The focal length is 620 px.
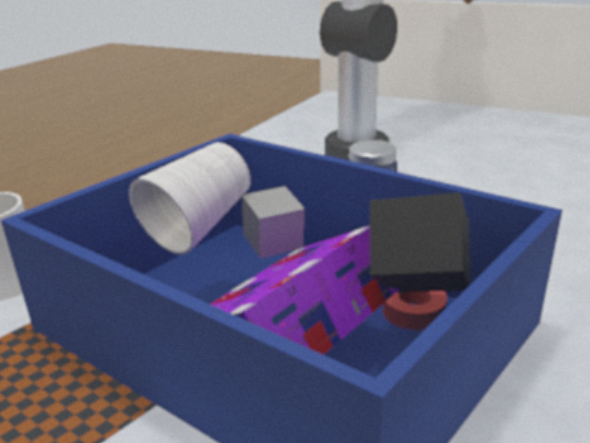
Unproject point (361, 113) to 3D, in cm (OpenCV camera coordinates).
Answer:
(10.2, -16.6, 97.4)

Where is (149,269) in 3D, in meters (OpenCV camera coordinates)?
(-0.166, 0.055, 0.704)

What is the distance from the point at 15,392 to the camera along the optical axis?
1.727 ft

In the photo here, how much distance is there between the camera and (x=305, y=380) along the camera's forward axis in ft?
1.216

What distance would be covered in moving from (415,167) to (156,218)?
511 mm

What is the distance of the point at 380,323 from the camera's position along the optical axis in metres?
0.598

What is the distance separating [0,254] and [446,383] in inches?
18.78

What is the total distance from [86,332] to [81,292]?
4.6 cm

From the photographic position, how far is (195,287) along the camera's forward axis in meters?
0.670

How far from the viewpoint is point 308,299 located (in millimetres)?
481

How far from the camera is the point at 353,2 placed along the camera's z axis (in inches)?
36.06

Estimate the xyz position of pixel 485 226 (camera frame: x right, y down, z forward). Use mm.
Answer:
(179, 5, 584)

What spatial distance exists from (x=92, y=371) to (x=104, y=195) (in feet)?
0.593

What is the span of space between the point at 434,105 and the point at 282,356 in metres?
1.017

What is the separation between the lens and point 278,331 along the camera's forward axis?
0.453 m

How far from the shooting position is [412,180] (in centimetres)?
61.7

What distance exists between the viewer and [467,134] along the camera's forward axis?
1122 mm
